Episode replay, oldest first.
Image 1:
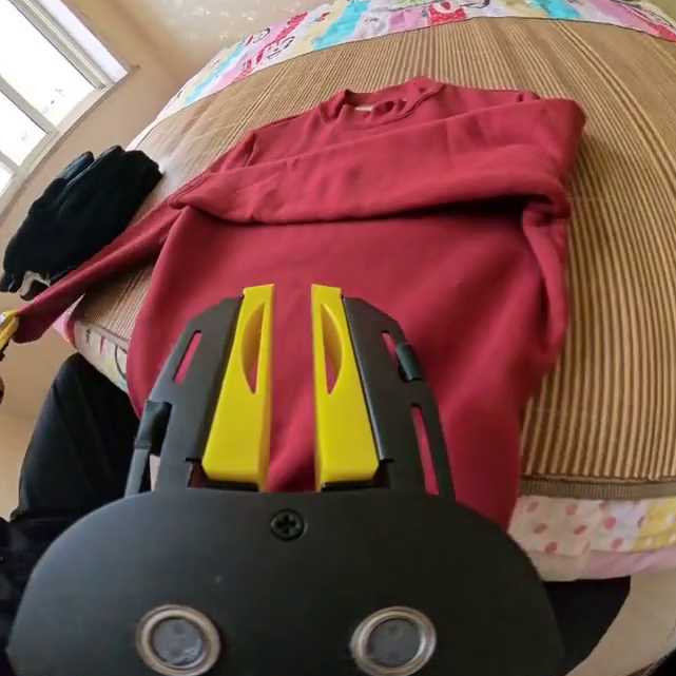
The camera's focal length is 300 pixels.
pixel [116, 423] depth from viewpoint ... 44.0 cm
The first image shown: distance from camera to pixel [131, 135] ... 125.7 cm
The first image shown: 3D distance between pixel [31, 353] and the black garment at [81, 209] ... 143.6 cm
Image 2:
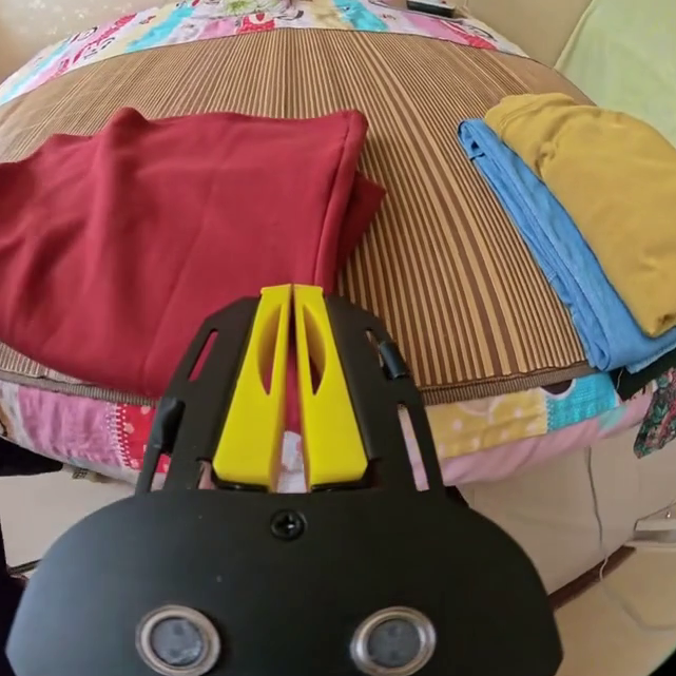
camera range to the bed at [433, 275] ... 27.0 cm
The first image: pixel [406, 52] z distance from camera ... 44.2 cm
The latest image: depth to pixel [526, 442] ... 23.5 cm
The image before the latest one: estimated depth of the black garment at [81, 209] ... 42.8 cm
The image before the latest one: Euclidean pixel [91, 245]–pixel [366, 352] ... 68.4 cm
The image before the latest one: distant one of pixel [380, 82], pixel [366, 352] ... pixel [380, 82]
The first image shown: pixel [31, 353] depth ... 110.8 cm
